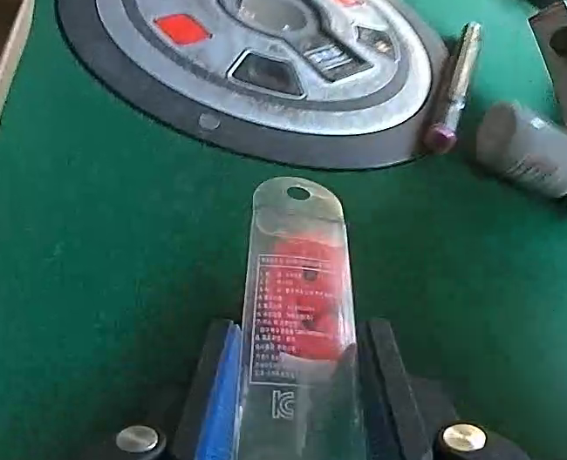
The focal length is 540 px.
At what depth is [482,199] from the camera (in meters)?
0.24

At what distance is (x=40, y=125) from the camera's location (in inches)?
7.22

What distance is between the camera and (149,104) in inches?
8.13

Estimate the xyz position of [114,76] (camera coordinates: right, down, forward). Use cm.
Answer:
(-7.1, -6.3, 21.0)

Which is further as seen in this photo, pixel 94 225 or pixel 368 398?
pixel 94 225

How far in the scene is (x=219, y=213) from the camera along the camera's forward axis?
187 mm

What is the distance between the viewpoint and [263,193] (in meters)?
0.16

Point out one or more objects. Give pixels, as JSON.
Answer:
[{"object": "clear packet", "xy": [300, 351]}]

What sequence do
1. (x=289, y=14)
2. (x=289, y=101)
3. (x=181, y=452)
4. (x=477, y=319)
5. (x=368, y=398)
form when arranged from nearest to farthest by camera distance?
(x=181, y=452)
(x=368, y=398)
(x=477, y=319)
(x=289, y=101)
(x=289, y=14)

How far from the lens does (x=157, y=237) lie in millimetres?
173

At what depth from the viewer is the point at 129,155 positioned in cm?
18.9

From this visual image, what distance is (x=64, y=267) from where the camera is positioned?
0.509ft

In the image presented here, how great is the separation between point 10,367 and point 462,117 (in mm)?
249

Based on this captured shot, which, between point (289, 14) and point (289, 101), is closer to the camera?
point (289, 101)

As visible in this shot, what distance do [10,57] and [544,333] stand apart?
0.767 feet

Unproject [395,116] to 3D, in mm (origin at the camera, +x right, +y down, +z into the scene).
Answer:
(55, -55, 255)

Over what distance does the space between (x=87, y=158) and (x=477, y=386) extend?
161mm

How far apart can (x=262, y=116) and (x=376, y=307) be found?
9.4 centimetres
